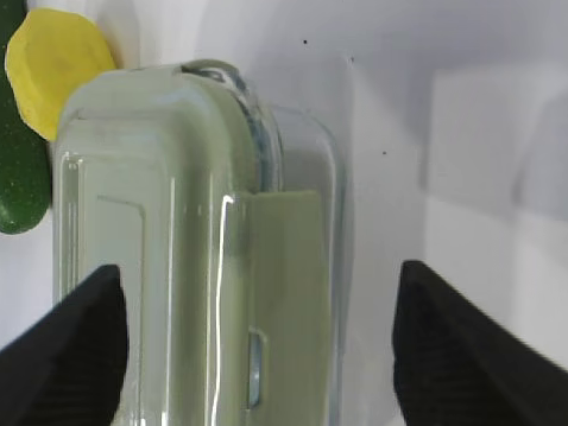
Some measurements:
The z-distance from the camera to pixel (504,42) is 6 inches.
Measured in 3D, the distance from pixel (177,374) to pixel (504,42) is 5 inches.
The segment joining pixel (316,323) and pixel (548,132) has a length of 3 inches.
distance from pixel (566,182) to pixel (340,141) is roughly 3 inches
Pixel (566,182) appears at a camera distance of 5 inches.
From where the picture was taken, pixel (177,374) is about 6 inches away.
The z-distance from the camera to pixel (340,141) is 7 inches.
